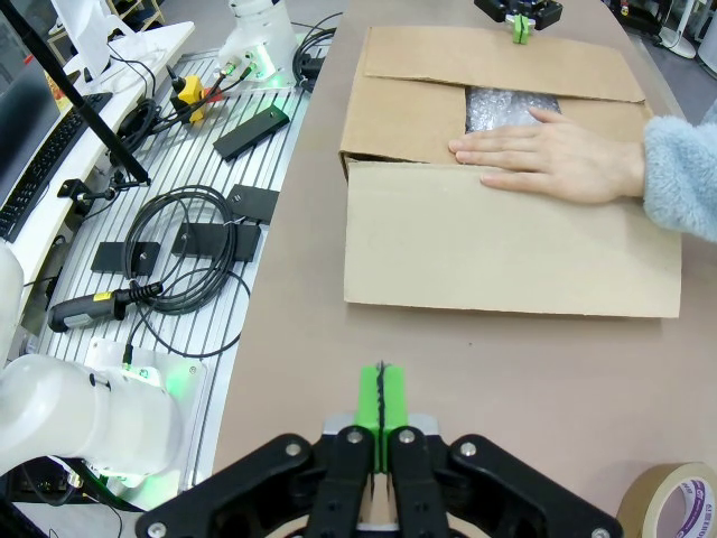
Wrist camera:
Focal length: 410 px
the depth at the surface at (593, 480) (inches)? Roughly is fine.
12 inches
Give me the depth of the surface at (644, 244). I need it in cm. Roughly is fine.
31 centimeters
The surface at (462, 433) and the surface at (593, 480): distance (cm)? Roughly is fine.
14 centimeters
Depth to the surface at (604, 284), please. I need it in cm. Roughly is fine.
31 centimeters
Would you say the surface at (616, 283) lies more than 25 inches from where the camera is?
no
